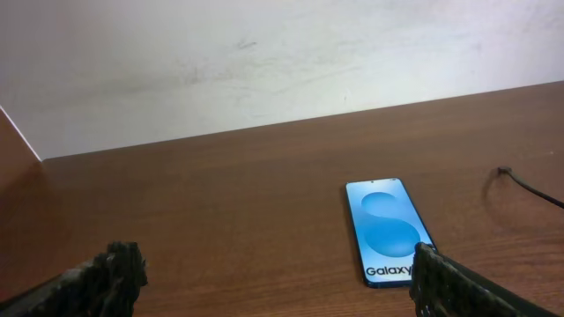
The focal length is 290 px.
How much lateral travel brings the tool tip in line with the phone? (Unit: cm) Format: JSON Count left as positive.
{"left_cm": -11.9}
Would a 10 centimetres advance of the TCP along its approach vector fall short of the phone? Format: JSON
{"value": true}
